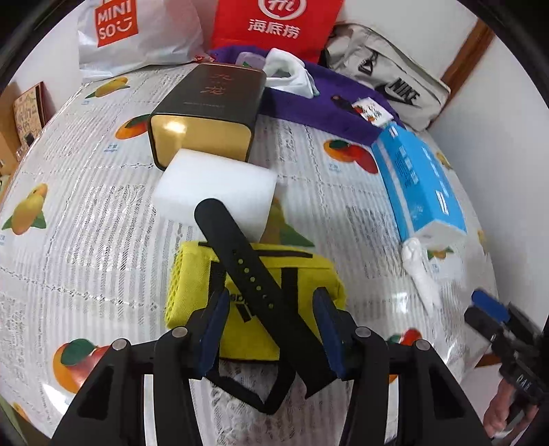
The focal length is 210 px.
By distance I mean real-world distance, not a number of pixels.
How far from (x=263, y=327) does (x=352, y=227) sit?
5.01 inches

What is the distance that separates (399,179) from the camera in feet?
0.68

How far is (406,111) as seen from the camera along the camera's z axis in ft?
1.20

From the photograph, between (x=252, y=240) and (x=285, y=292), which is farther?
(x=252, y=240)

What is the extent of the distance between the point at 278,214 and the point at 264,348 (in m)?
0.11

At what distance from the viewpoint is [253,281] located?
0.12 meters

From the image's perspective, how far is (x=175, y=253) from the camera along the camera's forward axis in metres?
0.14

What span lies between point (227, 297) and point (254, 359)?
4.2 cm

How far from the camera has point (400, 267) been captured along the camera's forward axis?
0.18 m

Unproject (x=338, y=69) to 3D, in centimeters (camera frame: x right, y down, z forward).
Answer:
(15.0, -37.5, 33.9)

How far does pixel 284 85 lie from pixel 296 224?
18.0 cm

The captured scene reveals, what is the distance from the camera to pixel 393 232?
20.4 cm

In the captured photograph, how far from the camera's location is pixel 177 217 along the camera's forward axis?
0.14 m

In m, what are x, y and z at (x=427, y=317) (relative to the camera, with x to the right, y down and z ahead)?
(0.167, 0.085, 0.168)

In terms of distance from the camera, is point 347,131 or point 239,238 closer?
point 239,238

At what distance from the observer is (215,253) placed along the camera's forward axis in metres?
0.12

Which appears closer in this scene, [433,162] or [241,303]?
[241,303]
